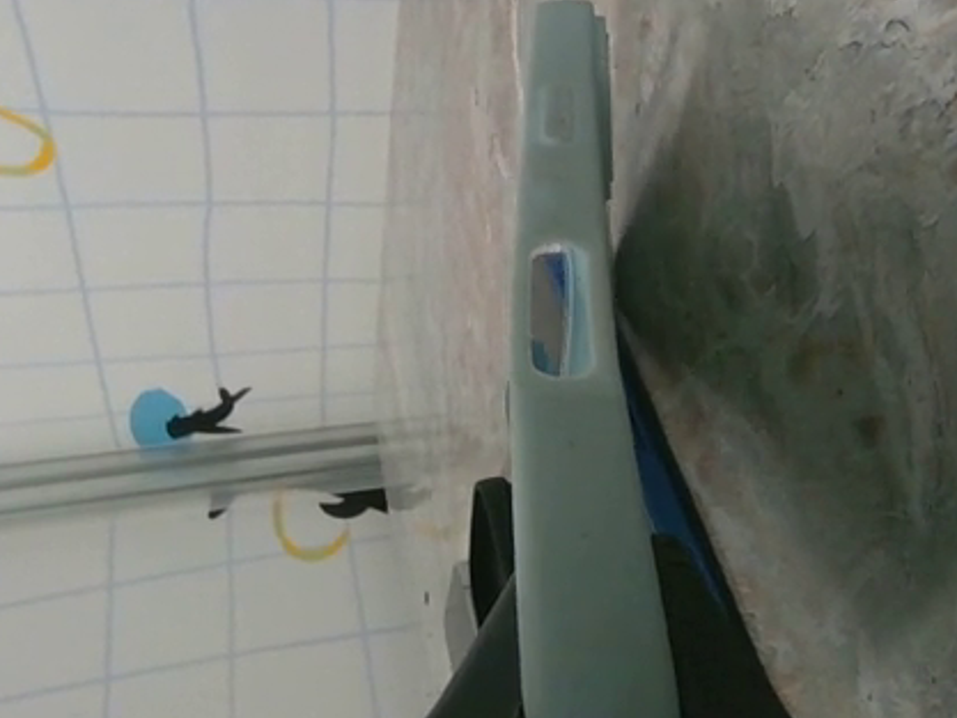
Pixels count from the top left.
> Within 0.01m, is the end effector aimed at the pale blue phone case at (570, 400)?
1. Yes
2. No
2
